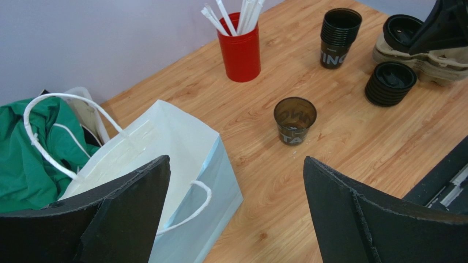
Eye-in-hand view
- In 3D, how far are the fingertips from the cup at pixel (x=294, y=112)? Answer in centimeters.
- 43.4 centimeters
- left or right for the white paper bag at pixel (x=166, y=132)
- left
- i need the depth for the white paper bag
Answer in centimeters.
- 36.4 centimeters
